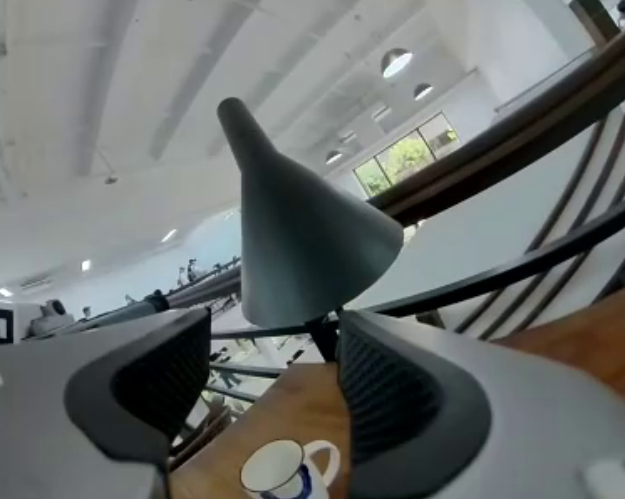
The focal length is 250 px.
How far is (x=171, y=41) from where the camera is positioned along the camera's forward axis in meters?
2.254

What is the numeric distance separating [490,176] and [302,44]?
485.9 centimetres

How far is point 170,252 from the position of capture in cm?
638.0

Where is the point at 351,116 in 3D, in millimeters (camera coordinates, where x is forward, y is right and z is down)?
(7045, 1293, -3995)

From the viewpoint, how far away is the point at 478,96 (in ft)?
18.778

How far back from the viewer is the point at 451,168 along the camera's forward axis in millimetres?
396

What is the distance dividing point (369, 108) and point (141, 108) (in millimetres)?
6163

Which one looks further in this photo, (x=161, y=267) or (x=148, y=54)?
(x=161, y=267)

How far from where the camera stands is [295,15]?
2.875 metres

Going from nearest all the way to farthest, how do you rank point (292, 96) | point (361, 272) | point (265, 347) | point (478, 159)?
point (361, 272)
point (478, 159)
point (292, 96)
point (265, 347)

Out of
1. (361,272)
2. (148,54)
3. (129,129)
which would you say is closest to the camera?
(361,272)

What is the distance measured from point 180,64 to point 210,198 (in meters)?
3.803

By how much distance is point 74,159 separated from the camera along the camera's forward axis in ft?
10.019

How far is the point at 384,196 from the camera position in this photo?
0.474m

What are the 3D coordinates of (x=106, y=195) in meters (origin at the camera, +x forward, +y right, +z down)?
(4.260, -4.403, -0.983)

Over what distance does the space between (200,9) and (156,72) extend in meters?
1.178

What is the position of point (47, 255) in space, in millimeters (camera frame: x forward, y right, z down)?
(3465, -5135, 442)

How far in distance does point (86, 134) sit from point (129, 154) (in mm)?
1250

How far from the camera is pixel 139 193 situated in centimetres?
486.5

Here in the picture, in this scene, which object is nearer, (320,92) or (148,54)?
(148,54)

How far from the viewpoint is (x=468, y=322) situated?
2.264 m

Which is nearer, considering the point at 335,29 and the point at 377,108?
the point at 335,29

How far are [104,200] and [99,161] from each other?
1.085 m
